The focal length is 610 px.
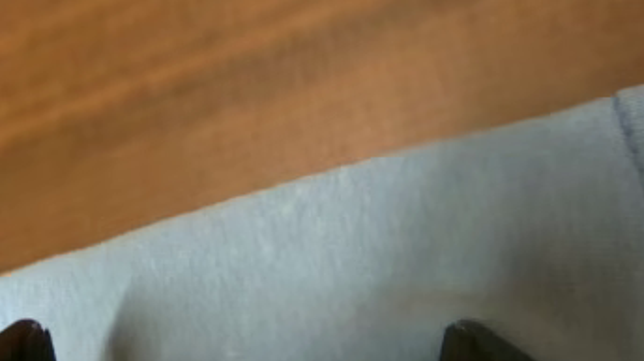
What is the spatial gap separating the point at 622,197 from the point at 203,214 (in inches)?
2.78

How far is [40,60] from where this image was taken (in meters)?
0.128

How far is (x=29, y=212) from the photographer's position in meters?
0.122

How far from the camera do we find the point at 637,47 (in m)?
0.105

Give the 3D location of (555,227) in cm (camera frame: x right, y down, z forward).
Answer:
(3.7, 0.7, 10.3)

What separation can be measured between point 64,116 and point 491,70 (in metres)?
0.086

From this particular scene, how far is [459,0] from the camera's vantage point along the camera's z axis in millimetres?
111

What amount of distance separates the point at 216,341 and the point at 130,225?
28 mm

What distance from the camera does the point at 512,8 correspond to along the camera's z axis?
0.359 feet

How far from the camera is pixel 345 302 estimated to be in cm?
10.8

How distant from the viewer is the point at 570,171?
0.341 ft

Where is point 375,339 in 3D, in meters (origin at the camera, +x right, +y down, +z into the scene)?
(0.008, 0.026, 0.106)

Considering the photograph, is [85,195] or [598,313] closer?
[598,313]

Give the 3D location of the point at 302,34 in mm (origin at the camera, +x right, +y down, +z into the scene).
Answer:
(-4, -28, 116)

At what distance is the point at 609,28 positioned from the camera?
106 mm

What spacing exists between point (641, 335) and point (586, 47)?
0.151ft

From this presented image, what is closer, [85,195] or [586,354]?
[586,354]

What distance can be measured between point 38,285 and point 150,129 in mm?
39

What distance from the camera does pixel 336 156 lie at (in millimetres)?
112

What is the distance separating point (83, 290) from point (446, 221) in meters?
0.070
